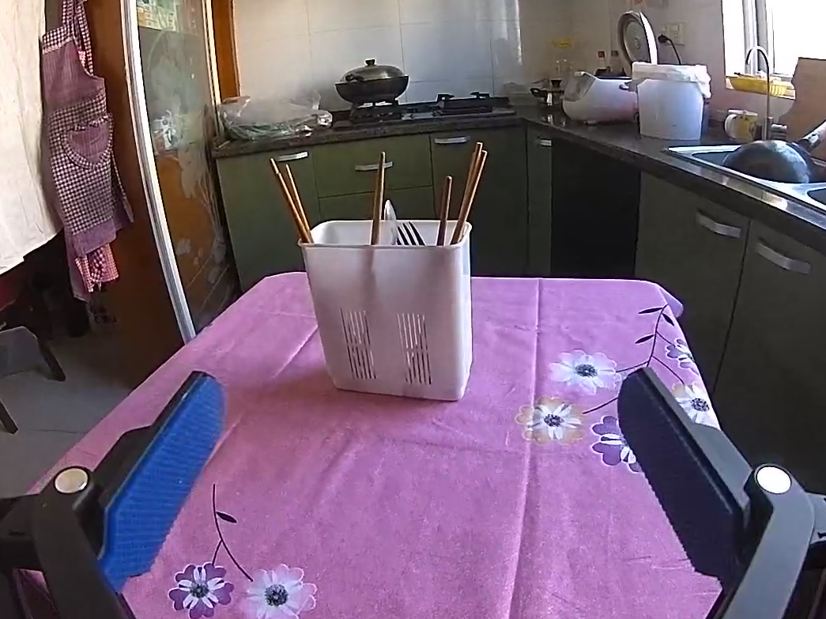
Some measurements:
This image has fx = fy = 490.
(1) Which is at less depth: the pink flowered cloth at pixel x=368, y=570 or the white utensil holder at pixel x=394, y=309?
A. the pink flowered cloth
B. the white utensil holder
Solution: A.
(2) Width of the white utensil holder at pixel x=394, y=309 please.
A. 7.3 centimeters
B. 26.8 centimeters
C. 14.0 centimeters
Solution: C.
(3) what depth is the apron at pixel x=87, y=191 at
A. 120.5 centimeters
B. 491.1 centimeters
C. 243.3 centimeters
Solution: A.
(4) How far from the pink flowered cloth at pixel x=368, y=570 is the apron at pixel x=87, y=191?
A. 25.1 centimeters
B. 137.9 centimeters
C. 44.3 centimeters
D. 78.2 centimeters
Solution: B.
